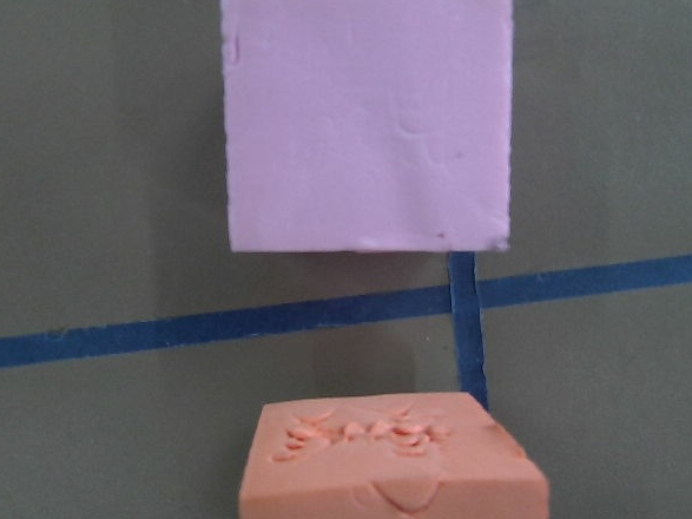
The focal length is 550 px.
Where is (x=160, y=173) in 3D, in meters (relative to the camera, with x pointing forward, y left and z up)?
(0.172, 0.058, 0.027)

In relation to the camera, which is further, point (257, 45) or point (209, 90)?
point (209, 90)

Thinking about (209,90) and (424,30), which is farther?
(209,90)

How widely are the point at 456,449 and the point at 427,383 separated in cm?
6.5

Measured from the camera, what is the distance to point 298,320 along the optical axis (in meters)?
0.18

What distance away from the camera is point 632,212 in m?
0.18

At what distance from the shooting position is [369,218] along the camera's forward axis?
0.12 meters

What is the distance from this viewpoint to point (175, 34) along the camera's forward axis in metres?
0.17

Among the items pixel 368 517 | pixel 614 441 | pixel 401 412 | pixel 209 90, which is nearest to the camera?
pixel 368 517

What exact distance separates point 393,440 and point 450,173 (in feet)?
0.20

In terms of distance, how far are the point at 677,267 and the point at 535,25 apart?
9.4cm

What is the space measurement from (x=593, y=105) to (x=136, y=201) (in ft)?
0.49

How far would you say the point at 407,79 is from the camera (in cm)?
11.7

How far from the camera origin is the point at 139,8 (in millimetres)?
166

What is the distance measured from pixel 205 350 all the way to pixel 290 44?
0.342 ft

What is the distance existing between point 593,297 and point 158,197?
0.15 m

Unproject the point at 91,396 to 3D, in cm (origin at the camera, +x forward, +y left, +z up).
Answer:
(17.7, 8.3, -4.5)

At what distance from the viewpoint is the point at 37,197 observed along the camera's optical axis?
0.17 metres

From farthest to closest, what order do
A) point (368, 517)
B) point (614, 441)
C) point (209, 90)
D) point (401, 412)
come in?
point (614, 441) → point (209, 90) → point (401, 412) → point (368, 517)

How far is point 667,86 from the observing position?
0.18 metres

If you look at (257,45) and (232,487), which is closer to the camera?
(257,45)

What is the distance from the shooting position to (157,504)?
0.18 metres

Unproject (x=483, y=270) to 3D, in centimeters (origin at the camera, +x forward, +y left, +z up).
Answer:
(18.2, -4.6, -0.4)
